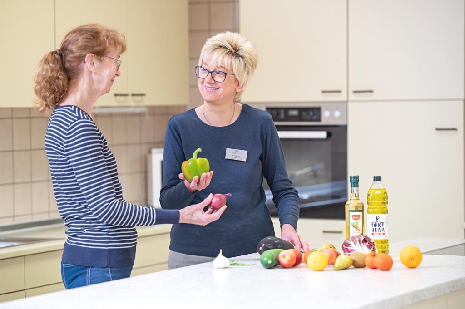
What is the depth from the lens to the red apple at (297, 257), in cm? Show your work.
Edge pixels: (294, 249), (296, 265)
Real span across the line of sight ~ 5.9 cm
Span in the image = sqrt((296 - 294)**2 + (265 - 249)**2) = 16 px
Focal length ~ 1110 px
Depth = focal length * real span / span in the image = 1110 * 5.9 / 16 = 409.3 cm
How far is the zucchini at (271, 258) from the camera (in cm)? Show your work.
Edge pixels: (261, 264), (283, 250)
Real span across the line of sight ~ 9.1 cm
Span in the image = sqrt((283 - 261)**2 + (264 - 250)**2) = 26 px
Depth = focal length * real span / span in the image = 1110 * 9.1 / 26 = 388.5 cm
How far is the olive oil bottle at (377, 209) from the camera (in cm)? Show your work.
Edge pixels: (376, 175), (378, 253)
Real span across the line of sight ~ 28.1 cm
Span in the image = sqrt((378 - 376)**2 + (253 - 175)**2) = 78 px
Depth = focal length * real span / span in the image = 1110 * 28.1 / 78 = 399.9 cm
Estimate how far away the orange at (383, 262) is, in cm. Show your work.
Edge pixels: (373, 261), (393, 261)
Real span across the line of sight ~ 6.8 cm
Span in the image = 393 - 373 = 20 px
Depth = focal length * real span / span in the image = 1110 * 6.8 / 20 = 377.4 cm
